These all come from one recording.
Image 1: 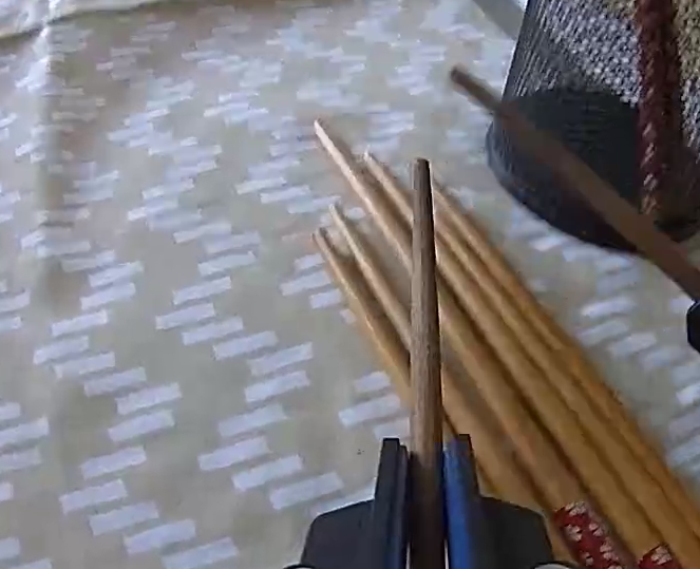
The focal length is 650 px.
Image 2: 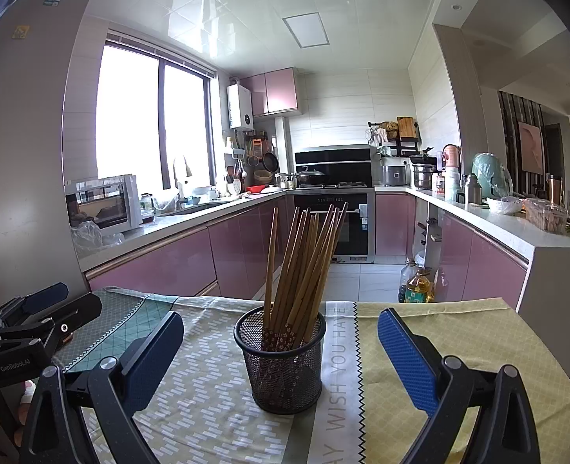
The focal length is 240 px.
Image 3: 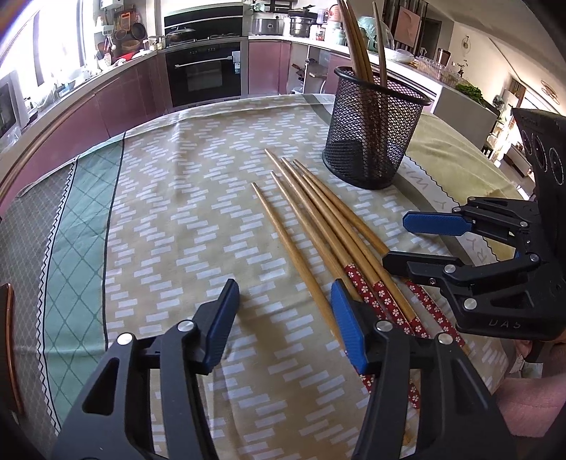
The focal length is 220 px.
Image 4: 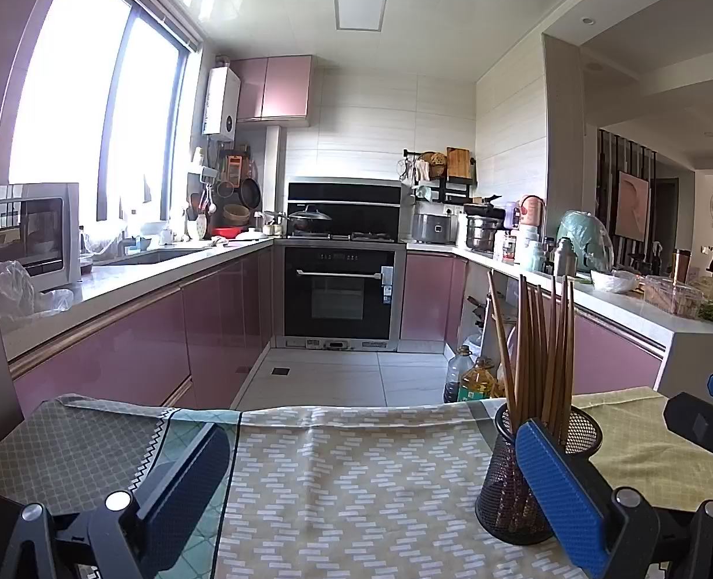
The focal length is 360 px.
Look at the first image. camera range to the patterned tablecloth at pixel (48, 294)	168 mm
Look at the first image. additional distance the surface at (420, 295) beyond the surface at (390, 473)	47 mm
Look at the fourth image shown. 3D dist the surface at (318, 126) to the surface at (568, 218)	2071 mm
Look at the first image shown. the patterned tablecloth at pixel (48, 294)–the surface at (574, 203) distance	156 mm
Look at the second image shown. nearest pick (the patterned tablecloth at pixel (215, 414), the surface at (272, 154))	the patterned tablecloth at pixel (215, 414)
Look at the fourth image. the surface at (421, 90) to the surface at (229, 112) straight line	1577 mm
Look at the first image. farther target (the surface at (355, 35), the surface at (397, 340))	the surface at (355, 35)
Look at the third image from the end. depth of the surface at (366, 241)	2355 mm
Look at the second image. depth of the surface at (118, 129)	1235 mm
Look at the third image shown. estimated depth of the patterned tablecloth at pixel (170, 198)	167 mm
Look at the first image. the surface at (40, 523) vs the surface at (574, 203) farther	the surface at (574, 203)
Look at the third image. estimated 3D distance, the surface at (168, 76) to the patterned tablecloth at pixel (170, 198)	2257 mm
